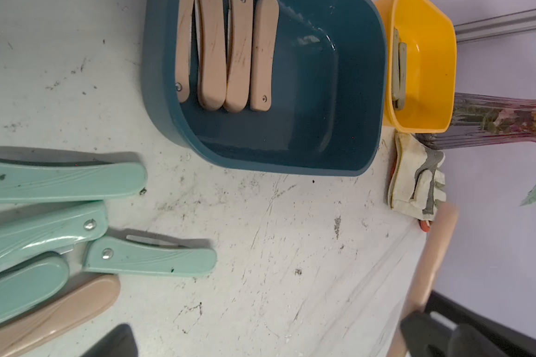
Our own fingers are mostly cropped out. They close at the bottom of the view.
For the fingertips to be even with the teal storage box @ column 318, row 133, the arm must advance 11 in.
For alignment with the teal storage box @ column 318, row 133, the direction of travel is right.
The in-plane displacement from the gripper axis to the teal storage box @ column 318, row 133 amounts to 1 in right and 2 in down.
